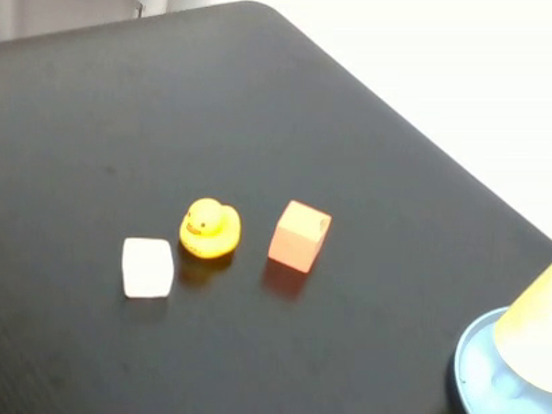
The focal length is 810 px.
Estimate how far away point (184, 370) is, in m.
0.541
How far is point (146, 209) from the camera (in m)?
0.637
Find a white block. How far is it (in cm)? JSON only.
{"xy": [146, 266], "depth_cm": 58.8}
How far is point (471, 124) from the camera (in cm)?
79.7
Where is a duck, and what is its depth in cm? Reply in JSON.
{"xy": [208, 228], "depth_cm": 61.3}
